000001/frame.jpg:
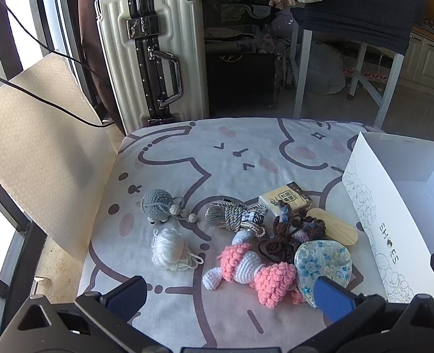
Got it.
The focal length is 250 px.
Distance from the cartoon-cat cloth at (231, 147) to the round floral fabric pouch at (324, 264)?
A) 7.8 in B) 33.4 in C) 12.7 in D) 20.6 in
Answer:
C) 12.7 in
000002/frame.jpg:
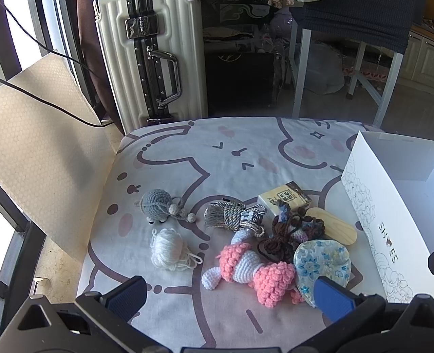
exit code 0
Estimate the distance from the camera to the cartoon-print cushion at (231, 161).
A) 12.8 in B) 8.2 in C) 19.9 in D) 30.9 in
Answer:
C) 19.9 in
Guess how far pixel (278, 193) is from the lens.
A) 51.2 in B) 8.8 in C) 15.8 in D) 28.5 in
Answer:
C) 15.8 in
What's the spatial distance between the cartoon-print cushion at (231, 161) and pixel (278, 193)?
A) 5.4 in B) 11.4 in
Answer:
A) 5.4 in
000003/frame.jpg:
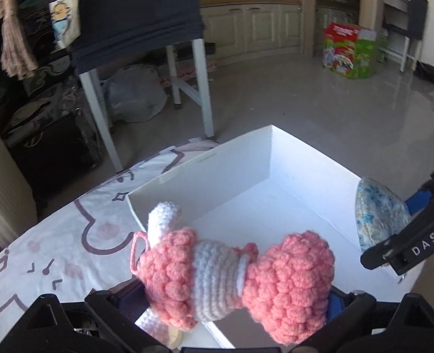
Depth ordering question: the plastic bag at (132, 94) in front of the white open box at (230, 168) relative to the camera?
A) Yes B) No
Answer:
B) No
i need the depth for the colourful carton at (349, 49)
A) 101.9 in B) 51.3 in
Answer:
B) 51.3 in
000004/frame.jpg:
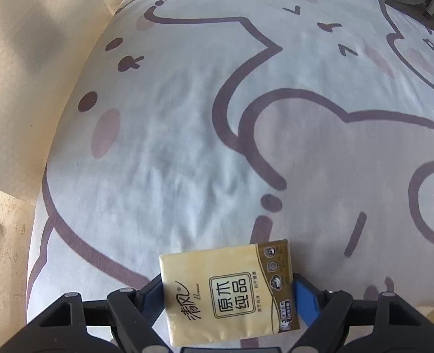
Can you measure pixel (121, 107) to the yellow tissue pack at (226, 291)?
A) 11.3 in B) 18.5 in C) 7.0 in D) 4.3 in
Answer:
C) 7.0 in
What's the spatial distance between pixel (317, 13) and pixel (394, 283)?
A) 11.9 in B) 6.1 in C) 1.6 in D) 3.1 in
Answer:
A) 11.9 in
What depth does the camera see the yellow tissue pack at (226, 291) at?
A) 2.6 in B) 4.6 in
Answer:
B) 4.6 in
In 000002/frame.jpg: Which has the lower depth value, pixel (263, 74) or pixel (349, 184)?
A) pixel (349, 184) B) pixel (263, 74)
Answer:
A) pixel (349, 184)
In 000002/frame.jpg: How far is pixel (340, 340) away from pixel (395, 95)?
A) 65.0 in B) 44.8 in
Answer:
A) 65.0 in
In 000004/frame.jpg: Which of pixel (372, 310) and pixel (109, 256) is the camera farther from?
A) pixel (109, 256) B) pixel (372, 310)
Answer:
A) pixel (109, 256)
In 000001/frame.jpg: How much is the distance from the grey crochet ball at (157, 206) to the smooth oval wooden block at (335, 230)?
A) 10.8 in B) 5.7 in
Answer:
A) 10.8 in
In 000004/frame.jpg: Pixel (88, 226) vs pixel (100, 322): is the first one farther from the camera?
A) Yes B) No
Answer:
A) Yes
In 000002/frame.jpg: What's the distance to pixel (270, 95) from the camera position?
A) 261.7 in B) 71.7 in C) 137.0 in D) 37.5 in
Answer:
D) 37.5 in
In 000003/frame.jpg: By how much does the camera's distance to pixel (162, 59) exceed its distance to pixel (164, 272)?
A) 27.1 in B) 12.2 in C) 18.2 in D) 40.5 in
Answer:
D) 40.5 in
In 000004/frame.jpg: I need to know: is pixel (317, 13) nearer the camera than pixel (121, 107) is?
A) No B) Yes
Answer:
A) No
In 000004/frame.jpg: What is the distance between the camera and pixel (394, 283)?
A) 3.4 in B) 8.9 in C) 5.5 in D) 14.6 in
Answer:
C) 5.5 in
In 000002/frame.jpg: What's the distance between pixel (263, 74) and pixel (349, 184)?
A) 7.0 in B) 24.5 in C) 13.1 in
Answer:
B) 24.5 in
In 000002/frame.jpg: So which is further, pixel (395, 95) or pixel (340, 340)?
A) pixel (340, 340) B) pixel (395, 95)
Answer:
B) pixel (395, 95)
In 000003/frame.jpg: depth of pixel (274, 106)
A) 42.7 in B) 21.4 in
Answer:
A) 42.7 in
